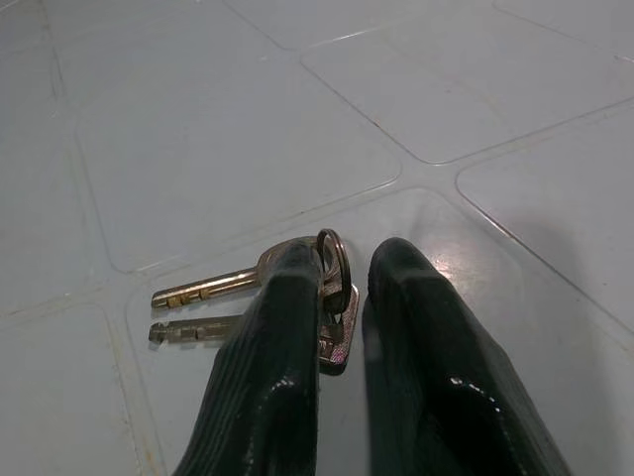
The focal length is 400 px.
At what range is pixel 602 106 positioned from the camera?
0.497 ft

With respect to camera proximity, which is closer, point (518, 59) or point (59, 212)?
point (59, 212)

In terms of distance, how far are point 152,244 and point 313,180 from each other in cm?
5.8

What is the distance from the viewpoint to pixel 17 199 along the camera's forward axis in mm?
158

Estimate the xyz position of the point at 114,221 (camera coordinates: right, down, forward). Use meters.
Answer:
(-0.070, -0.004, 0.142)

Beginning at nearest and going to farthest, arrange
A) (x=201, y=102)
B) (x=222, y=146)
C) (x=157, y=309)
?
(x=157, y=309) < (x=222, y=146) < (x=201, y=102)

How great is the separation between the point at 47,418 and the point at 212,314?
4.5 cm

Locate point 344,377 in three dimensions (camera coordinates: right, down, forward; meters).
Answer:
(0.007, 0.033, 0.093)

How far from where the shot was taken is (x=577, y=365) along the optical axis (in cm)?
9.1

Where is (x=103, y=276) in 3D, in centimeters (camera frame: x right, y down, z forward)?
(-6.5, 1.4, 12.6)

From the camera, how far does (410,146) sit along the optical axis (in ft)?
0.491

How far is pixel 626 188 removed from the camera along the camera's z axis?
12.4 cm

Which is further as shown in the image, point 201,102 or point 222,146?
point 201,102

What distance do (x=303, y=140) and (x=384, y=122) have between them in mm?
33

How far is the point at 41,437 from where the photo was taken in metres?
0.095

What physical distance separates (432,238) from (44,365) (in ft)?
0.367

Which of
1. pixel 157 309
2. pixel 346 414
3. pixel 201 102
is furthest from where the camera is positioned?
pixel 201 102

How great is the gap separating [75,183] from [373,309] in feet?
0.419

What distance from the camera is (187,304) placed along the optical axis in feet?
0.379

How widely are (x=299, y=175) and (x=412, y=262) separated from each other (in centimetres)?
6.6

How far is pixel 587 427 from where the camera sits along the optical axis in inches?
3.23

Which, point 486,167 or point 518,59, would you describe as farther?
point 518,59

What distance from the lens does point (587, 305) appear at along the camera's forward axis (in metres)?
0.100
